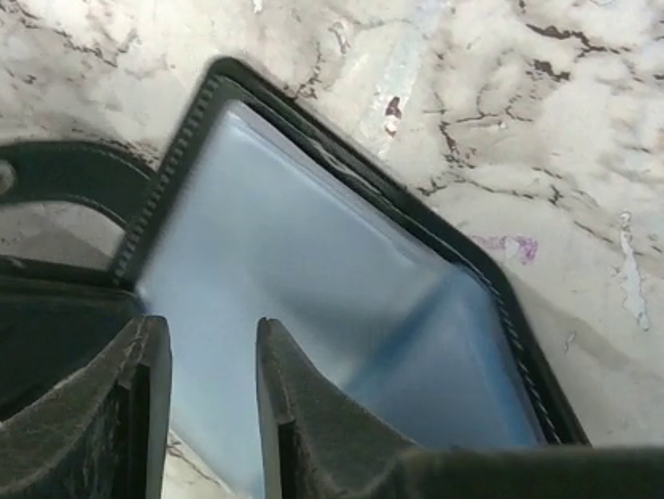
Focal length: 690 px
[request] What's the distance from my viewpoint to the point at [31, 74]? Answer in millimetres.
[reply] Approx. 189 mm
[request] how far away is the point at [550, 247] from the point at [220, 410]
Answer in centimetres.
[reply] Approx. 10.0 cm
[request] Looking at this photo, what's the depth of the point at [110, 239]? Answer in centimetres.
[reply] Approx. 19.6 cm
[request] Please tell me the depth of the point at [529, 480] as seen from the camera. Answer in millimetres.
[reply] Approx. 34 mm
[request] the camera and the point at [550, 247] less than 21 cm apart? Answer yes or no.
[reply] Yes
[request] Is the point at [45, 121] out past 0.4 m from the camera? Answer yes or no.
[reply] No
